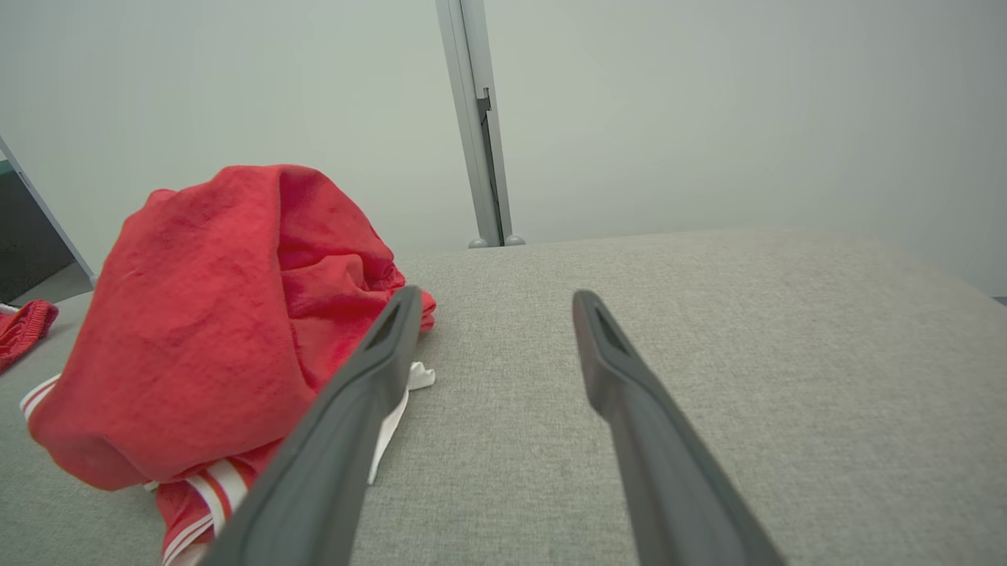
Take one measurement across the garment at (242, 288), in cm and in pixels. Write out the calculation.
Physical size: about 18.5 cm
Opposite edges: (92, 486), (327, 178)
Apparent size = sqrt((327 - 92)^2 + (486 - 178)^2) = 387 px
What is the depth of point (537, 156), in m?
0.636
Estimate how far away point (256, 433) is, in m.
0.163
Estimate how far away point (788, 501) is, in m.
0.160
